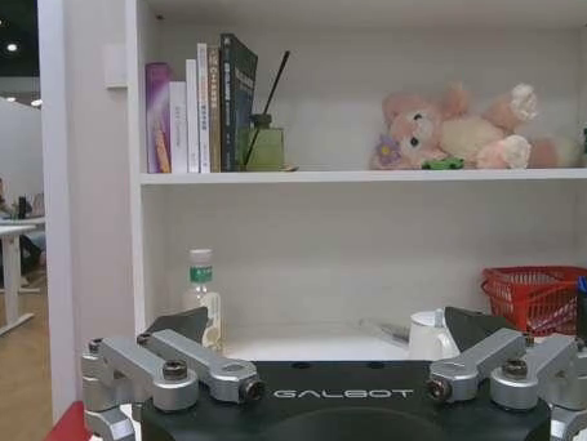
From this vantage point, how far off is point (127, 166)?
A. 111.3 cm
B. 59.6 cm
A

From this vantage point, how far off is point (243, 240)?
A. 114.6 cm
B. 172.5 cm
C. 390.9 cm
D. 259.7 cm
A

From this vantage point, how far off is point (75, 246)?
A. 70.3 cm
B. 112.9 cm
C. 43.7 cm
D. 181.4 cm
B

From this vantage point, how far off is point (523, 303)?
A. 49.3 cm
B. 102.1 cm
B

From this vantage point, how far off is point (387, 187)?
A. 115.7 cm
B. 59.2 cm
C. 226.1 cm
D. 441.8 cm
A

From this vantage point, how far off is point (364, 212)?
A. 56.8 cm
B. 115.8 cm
B

